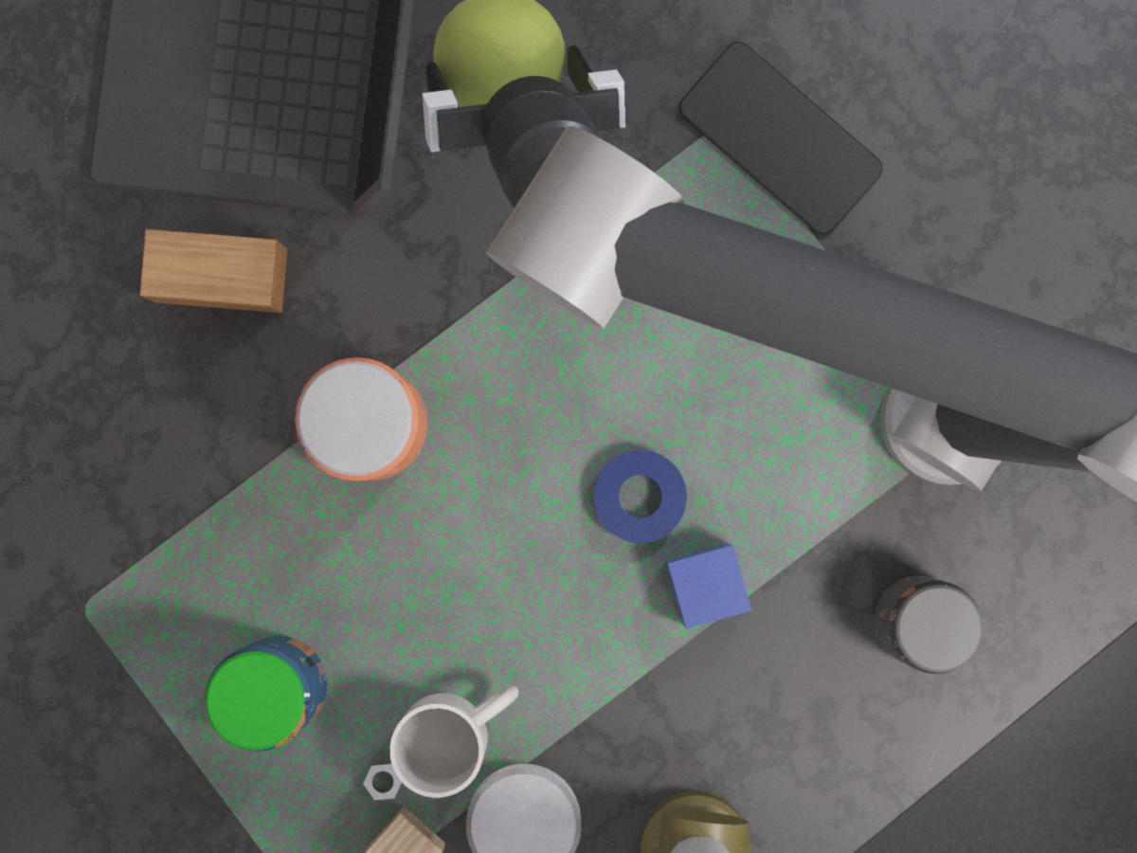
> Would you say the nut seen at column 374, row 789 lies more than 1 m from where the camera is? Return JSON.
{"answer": true}
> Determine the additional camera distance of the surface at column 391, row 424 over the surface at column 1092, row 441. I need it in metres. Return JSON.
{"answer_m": 0.45}
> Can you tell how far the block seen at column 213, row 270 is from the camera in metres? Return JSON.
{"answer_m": 1.72}
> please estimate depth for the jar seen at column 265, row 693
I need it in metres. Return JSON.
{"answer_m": 1.64}
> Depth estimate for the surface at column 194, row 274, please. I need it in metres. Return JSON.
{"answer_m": 1.72}
